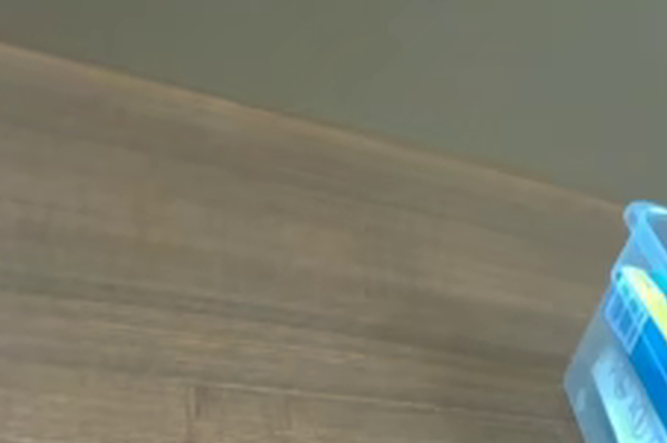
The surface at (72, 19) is 1.0 inches above the table.
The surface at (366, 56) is 2.1 inches above the table.
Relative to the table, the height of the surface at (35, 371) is 0.0 inches.
